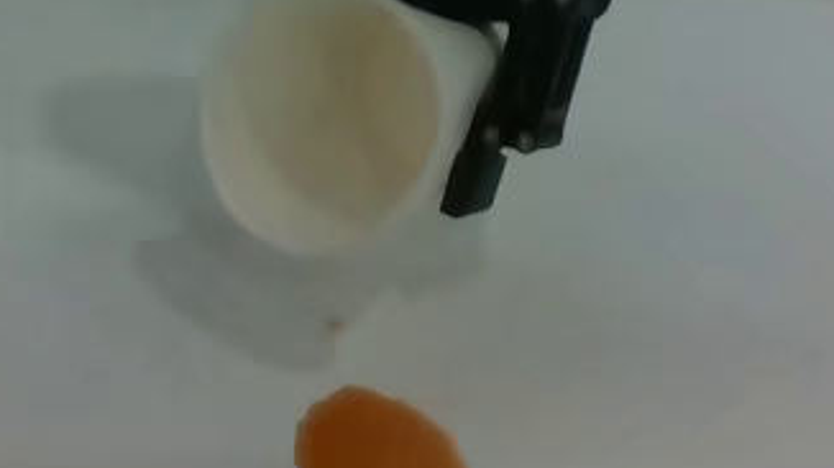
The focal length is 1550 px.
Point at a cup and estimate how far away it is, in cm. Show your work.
Position in the image: (341, 93)
Opposite edges: (210, 66), (449, 170)
Size in the image = sqrt((449 - 210)^2 + (170 - 66)^2) = 261 px
Physical size: about 7.0 cm
Distance from the camera = focal length * physical size / size in the image = 1550 * 7.0 / 261 = 41.6 cm
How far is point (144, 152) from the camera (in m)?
0.502
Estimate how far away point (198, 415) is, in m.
0.413
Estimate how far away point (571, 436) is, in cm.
41.1
